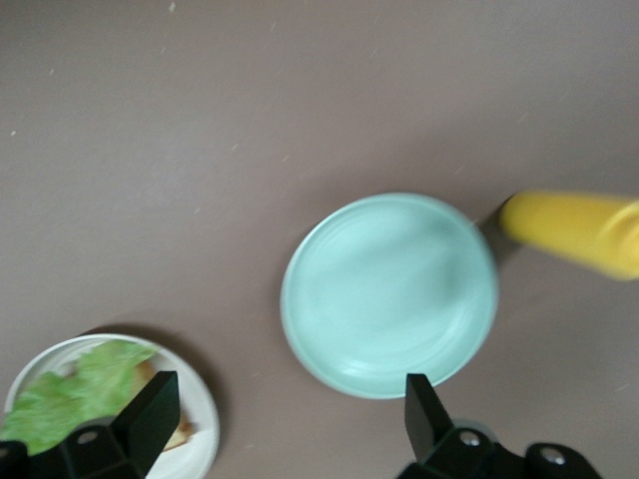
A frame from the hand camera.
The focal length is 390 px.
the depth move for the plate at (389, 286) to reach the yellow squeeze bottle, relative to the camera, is closer
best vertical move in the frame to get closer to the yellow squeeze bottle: up
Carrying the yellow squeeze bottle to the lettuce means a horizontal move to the left in the frame.
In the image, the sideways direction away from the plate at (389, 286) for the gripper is left.
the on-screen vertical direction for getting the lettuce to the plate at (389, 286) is up
